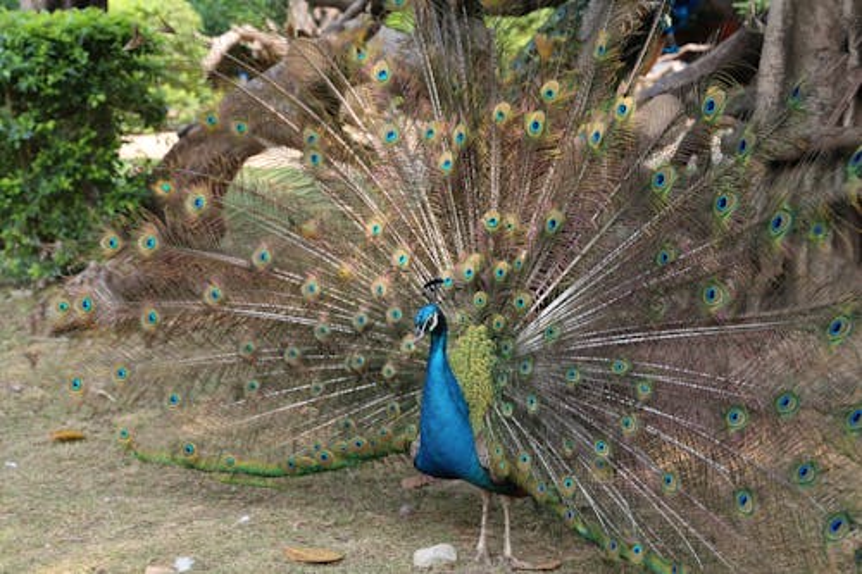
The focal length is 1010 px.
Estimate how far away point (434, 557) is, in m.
3.916
